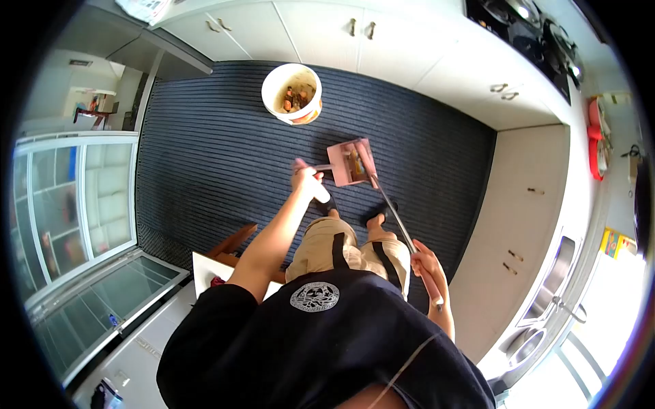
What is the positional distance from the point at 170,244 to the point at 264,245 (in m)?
1.73

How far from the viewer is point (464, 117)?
43.12 inches

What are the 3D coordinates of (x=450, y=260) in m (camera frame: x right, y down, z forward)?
(0.841, 0.365, 1.275)

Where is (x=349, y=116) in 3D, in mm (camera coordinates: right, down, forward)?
(119, -578, 1226)

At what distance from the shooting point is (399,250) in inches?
25.70

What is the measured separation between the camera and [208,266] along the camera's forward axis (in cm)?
76.8

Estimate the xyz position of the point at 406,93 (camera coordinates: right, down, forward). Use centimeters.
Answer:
(49.2, -74.4, 115.4)

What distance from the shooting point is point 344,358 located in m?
0.17

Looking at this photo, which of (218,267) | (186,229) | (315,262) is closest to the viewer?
(315,262)

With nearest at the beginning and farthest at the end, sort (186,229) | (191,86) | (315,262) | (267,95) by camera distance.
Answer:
(315,262) < (267,95) < (191,86) < (186,229)

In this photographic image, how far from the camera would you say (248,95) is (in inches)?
47.72

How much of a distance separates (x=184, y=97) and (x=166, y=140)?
1.263 feet

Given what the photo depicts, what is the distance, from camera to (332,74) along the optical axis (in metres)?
1.16

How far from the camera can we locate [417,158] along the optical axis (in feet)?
4.05

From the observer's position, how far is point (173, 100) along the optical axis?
3.952ft

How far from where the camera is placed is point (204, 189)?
4.445ft

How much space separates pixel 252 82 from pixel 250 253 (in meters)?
1.33

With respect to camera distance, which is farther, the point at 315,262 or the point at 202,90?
the point at 202,90

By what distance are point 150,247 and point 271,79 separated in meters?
1.94

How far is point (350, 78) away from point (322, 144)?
1.603ft

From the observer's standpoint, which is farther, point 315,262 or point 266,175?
point 266,175

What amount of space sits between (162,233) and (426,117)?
2356 mm

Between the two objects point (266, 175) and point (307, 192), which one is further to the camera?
point (266, 175)
